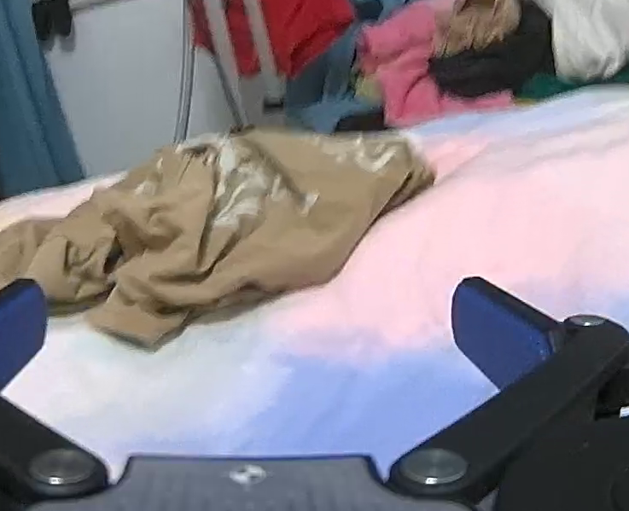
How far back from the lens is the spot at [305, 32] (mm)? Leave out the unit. 1272
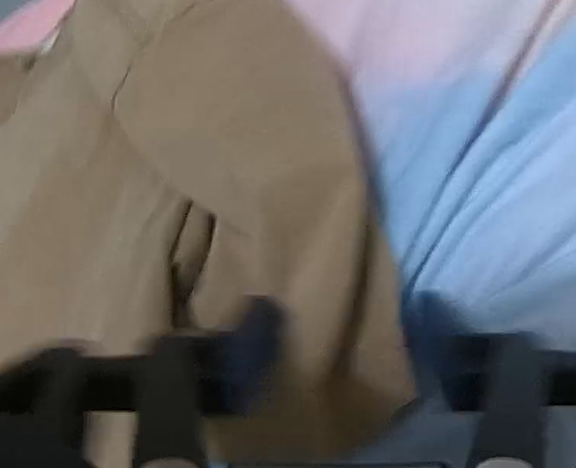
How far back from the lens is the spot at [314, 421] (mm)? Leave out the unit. 129
